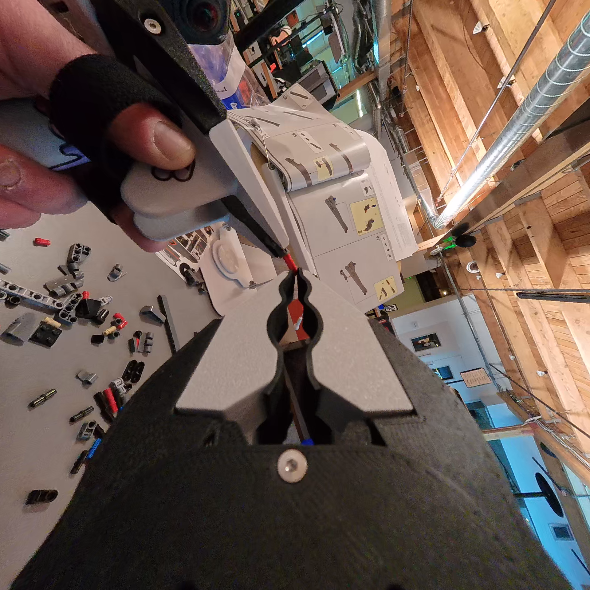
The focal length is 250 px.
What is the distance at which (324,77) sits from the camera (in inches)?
30.47

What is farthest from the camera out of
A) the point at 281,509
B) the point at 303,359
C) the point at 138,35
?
the point at 303,359

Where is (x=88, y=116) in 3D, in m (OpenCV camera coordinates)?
(-0.076, -0.066, 0.091)

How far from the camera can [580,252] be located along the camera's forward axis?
10.724 ft

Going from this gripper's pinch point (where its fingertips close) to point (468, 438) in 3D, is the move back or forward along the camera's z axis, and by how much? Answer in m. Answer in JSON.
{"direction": "back", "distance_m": 0.094}

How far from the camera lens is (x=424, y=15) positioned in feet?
13.288

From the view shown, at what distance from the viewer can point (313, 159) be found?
1.335 ft

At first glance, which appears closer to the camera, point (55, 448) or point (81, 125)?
point (81, 125)

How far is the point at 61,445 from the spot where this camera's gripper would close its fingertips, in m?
0.240

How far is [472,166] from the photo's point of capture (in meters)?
4.701

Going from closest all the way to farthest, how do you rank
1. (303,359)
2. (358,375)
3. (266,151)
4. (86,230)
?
1. (358,375)
2. (86,230)
3. (266,151)
4. (303,359)

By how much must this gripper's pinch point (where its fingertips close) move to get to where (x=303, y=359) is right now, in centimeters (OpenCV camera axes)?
(1.9, 16.4, 42.4)

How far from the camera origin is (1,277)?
0.204 m

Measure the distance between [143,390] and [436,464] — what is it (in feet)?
0.244

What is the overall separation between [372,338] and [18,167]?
0.147 metres

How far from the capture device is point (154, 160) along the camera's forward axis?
10.5 centimetres

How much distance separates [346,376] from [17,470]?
0.259m

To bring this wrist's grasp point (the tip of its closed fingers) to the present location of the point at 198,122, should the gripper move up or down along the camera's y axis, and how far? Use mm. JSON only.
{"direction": "up", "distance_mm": 61}

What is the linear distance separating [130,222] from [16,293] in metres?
0.158

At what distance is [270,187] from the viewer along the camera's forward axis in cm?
40.3

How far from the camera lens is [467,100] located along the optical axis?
3.831m

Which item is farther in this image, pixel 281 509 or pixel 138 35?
pixel 138 35

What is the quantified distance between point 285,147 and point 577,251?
15.748ft

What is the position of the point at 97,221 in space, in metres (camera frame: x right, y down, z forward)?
(-0.234, -0.087, 0.293)

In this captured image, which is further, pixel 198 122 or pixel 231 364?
pixel 198 122

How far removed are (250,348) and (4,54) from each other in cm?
12.6

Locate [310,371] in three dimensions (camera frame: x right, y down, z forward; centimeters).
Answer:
(0.5, 2.3, 7.4)
